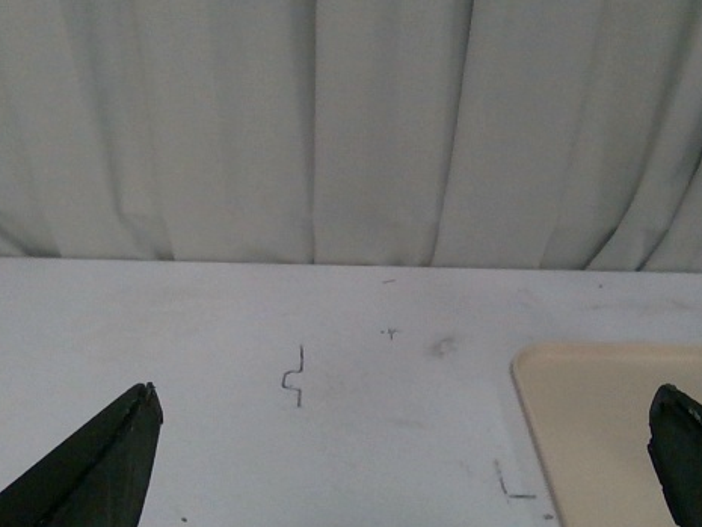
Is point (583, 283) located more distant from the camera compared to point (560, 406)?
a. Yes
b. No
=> a
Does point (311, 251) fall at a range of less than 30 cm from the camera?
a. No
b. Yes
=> a
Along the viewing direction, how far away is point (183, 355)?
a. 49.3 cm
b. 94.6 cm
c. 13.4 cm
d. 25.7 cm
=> a
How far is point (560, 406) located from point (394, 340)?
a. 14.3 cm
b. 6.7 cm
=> a
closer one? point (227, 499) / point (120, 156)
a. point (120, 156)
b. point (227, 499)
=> b
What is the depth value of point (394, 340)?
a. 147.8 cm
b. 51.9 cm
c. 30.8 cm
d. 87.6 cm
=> b
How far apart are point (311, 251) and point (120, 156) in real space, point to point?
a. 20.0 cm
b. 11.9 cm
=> a
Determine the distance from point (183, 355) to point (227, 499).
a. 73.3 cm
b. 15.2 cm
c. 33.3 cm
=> b
